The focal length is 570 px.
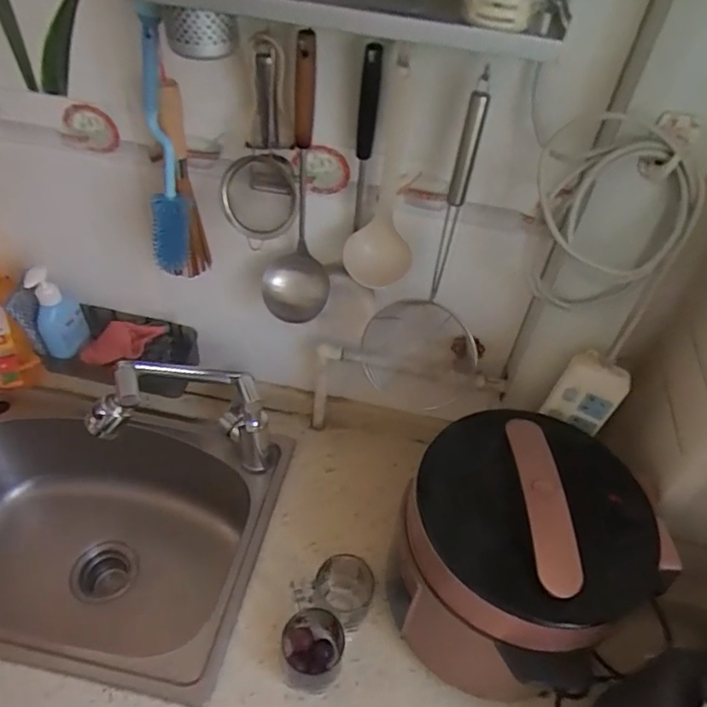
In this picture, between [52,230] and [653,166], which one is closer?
[653,166]

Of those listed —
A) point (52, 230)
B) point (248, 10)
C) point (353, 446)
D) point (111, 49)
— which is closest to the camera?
point (248, 10)

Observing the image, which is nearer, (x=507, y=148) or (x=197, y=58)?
(x=197, y=58)

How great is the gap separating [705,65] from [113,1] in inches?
20.47

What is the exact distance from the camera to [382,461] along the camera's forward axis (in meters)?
0.932

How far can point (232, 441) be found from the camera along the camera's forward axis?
36.91 inches

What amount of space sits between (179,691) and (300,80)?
721 mm

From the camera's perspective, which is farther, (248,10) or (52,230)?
(52,230)

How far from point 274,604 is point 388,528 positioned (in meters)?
0.209

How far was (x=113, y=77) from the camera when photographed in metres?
0.655

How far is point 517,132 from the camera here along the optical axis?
1.969ft

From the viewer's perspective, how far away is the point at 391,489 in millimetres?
914

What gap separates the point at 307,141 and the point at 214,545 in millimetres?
739

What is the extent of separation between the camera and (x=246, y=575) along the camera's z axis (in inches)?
31.34

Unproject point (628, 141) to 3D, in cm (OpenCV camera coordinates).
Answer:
(26.4, -20.4, 54.8)

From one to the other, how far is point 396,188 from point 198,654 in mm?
632

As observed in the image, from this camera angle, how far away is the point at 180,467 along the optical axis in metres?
0.982

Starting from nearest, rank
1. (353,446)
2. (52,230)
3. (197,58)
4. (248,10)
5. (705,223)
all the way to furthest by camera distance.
(248,10)
(197,58)
(705,223)
(52,230)
(353,446)

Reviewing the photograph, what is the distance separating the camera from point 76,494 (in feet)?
3.385

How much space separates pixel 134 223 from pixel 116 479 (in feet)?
1.587

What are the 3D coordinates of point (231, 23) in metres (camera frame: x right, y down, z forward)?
(-0.108, -0.294, 0.508)

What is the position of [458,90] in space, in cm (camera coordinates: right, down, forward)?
(10.9, -27.2, 59.2)

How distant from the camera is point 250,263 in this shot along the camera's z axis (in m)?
0.800
